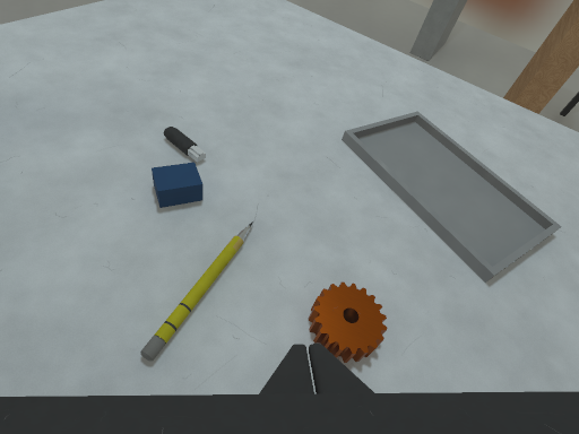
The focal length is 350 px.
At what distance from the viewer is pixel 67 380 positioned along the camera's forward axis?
223mm

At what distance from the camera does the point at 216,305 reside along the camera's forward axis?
10.77 inches

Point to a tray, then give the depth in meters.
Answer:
[452, 192], 0.414 meters

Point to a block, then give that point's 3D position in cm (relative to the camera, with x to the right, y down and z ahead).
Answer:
[176,184], at (-10.0, -2.9, 31.5)

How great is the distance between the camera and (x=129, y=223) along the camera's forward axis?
30.6cm

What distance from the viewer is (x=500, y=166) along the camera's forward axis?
47.4 centimetres

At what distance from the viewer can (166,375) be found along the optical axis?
23.6 cm

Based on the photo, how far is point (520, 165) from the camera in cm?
48.5

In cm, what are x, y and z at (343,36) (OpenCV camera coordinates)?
(9.9, -33.1, 65.1)

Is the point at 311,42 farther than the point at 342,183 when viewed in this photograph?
Yes

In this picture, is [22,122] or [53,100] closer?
[22,122]

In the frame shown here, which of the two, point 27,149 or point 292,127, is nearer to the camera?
point 27,149

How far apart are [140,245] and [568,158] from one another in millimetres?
590

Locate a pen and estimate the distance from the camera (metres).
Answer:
[192, 297], 0.263 metres

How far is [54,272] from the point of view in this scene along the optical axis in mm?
266

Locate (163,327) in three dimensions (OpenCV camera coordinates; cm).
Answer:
(-8.7, 7.6, 24.6)

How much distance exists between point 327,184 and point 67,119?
28.4 cm

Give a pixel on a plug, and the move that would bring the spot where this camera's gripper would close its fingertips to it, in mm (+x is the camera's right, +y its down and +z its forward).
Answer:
(184, 144), offset (-115, -129, 221)

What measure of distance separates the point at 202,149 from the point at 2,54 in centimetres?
27.9

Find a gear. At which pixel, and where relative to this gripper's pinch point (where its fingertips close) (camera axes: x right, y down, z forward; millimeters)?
(342,331), offset (31, 29, 114)

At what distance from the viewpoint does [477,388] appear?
0.889 feet

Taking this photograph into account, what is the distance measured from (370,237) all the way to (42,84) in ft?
1.32
